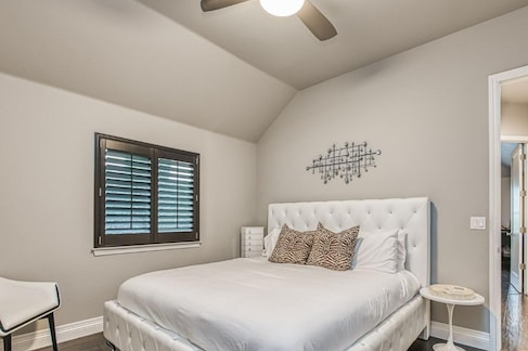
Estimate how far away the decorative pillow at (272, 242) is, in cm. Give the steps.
Edge pixels: (276, 227), (264, 256)
Real size ≈ 38.3 cm
Size in the image = √((276 - 264)² + (256 - 227)²) = 31 px
Focal length ≈ 300 px
Depth = focal length × real size / size in the image = 300 × 38.3 / 31 = 370.6 cm
